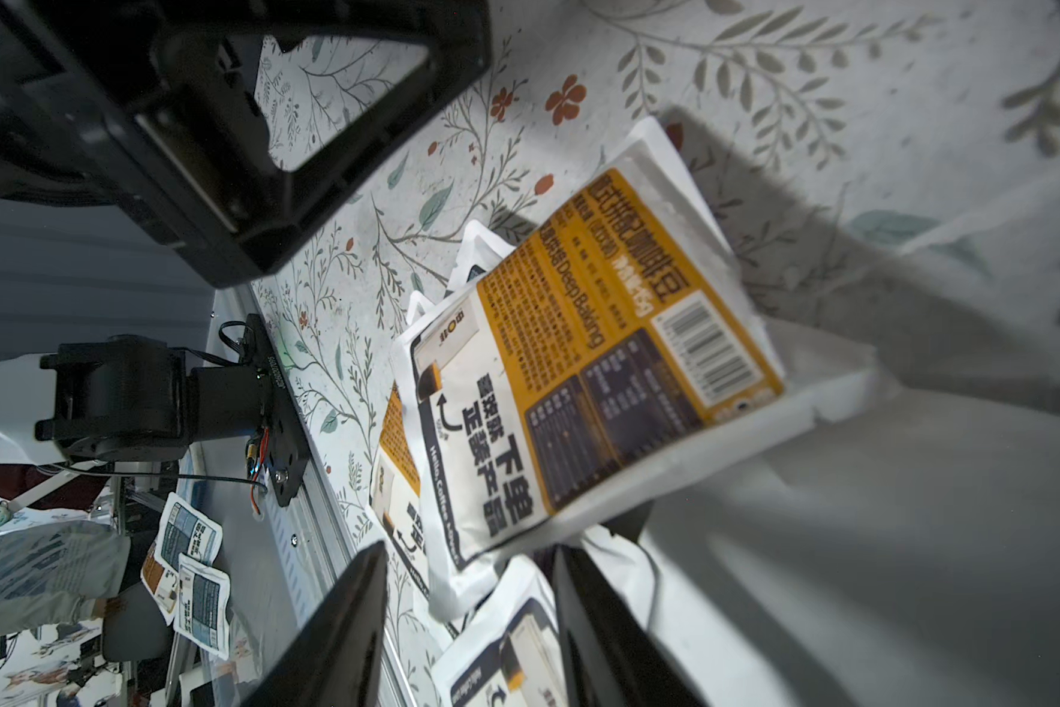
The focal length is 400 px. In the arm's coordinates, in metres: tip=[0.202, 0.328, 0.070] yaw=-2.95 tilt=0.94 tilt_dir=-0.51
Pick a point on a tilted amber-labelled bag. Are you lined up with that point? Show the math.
Tilted amber-labelled bag: pixel (590, 372)
Spot straight below the gripper: (477, 570)
Gap right in the image ≈ 0.020 m
Gap up in the image ≈ 0.044 m
Image right, in the arm's axes = (cos(yaw), sin(yaw)) = (cos(-2.95), sin(-2.95)) = (-0.982, -0.190)
Image up, in the arm's axes = (-sin(yaw), cos(yaw)) = (0.190, -0.982)
Move = gap right · image right + gap up · image up = 0.020 · (-0.982, -0.190) + 0.044 · (0.190, -0.982) = (-0.011, -0.047) m
Target = tip + move = (0.202, 0.328) + (-0.011, -0.047) = (0.191, 0.281) m
Distance to move = √((-0.011)² + (-0.047)²) = 0.048 m
Lined up (within 0.02 m)? 0.048 ≥ 0.02, so no
